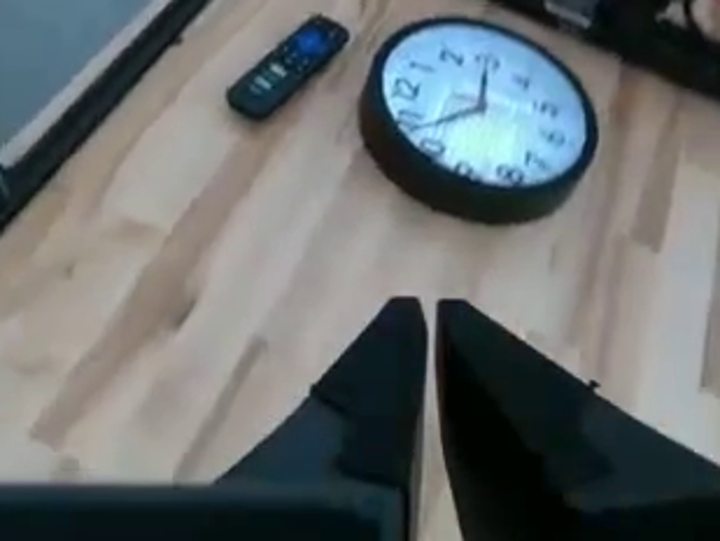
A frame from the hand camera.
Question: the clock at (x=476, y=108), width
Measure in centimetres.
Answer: 21.1 cm

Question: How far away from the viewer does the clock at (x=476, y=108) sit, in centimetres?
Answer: 70.7 cm

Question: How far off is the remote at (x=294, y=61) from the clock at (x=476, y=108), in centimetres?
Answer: 17.9 cm

